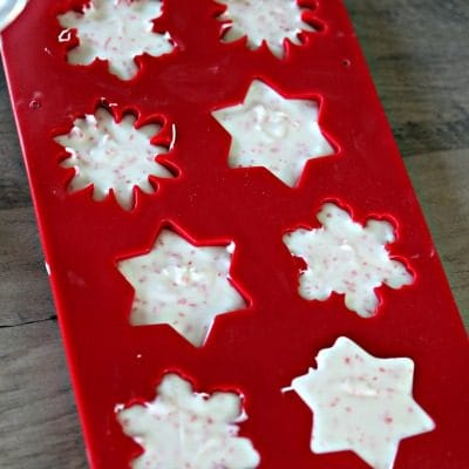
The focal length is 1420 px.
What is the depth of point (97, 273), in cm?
44.1
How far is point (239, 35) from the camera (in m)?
0.495
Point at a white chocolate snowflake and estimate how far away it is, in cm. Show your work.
Location: (346, 259)
Opposite edges: (287, 233), (409, 284)
Apparent span = √((409 - 287)² + (284 - 233)²) = 132 px
Physical span ≈ 4.2 cm
Distance from the camera = focal length · physical span / apparent span = 1420 · 4.2 / 132 = 45.2 cm
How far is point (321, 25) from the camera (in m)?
0.497
